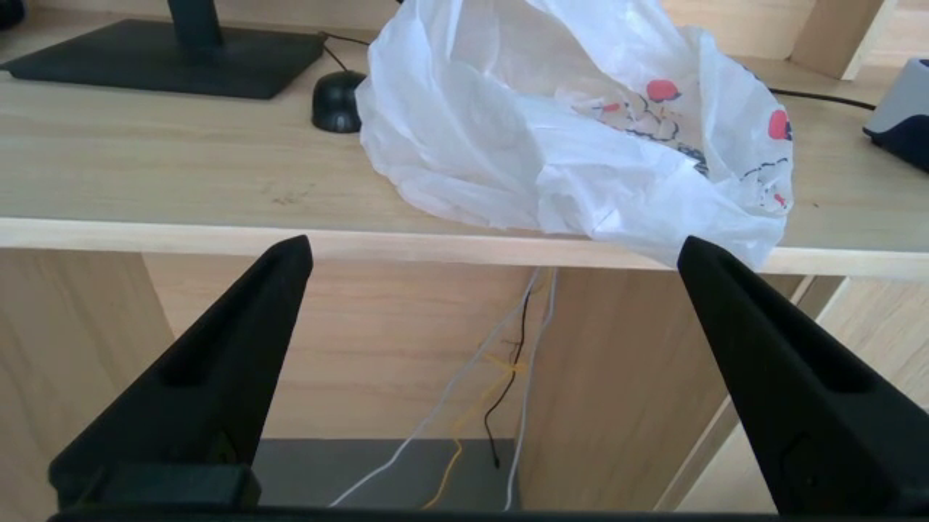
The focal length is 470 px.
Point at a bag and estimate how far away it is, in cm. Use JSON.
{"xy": [582, 131], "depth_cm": 17.8}
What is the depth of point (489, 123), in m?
0.228
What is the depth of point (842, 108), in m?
0.506
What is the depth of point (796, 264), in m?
0.266
